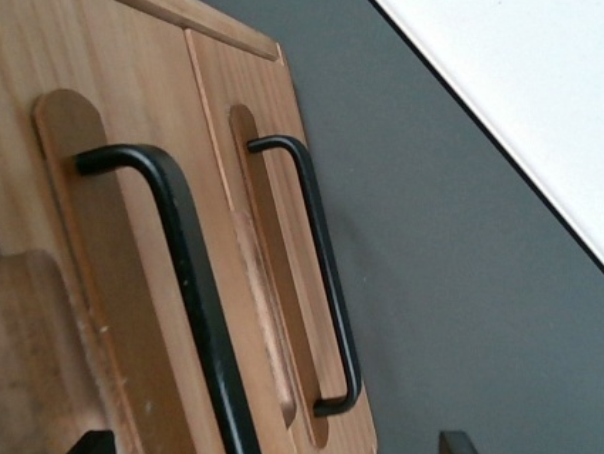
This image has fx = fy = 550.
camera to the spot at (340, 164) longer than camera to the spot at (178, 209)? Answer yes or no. yes
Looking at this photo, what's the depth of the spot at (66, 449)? 14.7 centimetres
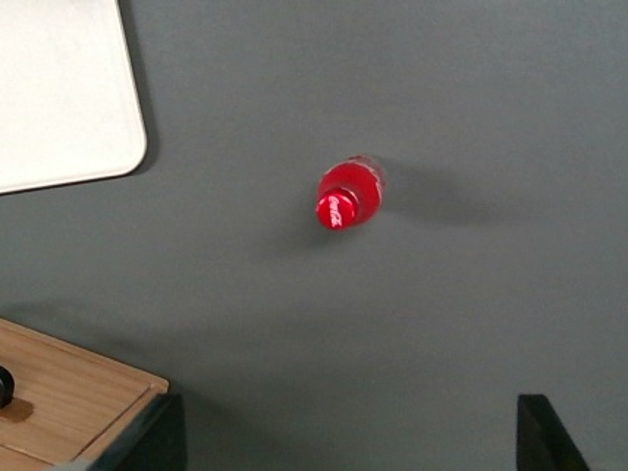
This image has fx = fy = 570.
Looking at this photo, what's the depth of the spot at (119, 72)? 58.9 centimetres
